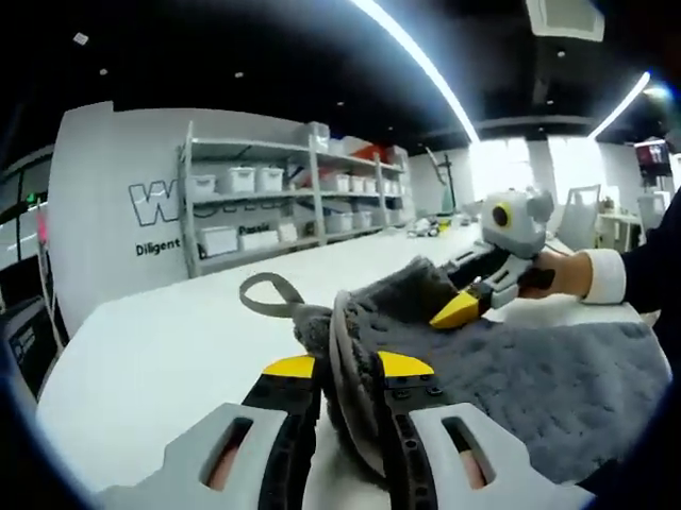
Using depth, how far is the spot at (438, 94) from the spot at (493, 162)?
297 cm
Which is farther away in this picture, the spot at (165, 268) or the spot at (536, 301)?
the spot at (165, 268)
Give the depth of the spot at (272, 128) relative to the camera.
288 cm
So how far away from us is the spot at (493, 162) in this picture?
456 cm
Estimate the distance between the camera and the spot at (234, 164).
238 cm
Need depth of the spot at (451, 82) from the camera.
241 cm
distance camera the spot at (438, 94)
272 cm
